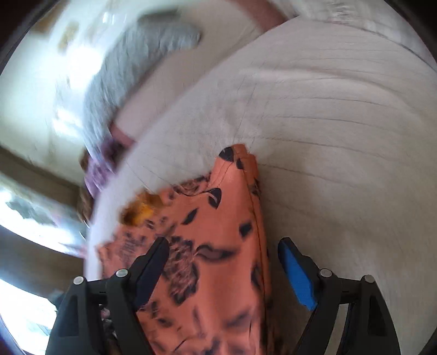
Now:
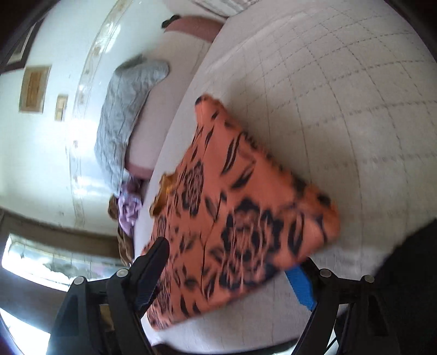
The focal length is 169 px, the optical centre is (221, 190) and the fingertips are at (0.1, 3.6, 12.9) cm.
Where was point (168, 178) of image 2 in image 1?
[148, 197]
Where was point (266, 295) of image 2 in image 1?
out of view
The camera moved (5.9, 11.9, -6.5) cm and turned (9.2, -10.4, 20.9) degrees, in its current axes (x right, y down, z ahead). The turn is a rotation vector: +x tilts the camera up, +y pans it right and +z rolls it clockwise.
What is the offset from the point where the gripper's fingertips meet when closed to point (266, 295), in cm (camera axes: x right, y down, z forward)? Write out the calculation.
Match in image 1: out of view, so can't triangulate
Depth ≈ 13.2 cm
Right of the camera ≈ 4.2 cm
Down from the camera ≈ 9.8 cm
From the fingertips = (right, down, depth) − fingertips = (4.2, 9.8, 13.2) − (0.1, 3.6, 12.9) = (4.1, 6.2, 0.3) cm
Would the fingertips close on that exact spot? no
